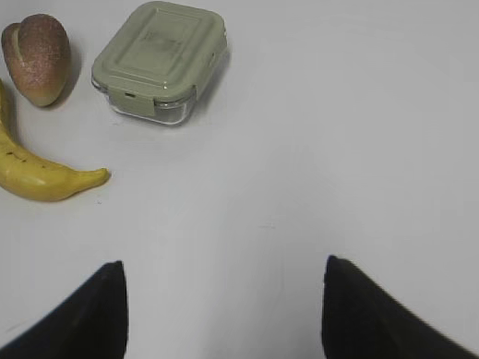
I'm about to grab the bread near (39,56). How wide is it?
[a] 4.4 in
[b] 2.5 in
[b] 2.5 in

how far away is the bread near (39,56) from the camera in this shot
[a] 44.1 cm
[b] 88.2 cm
[a] 44.1 cm

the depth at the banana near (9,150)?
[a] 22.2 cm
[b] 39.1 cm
[b] 39.1 cm

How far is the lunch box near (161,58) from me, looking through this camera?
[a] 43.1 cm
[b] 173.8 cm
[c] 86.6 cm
[a] 43.1 cm

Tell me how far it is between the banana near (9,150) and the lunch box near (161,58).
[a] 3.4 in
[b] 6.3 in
[b] 6.3 in

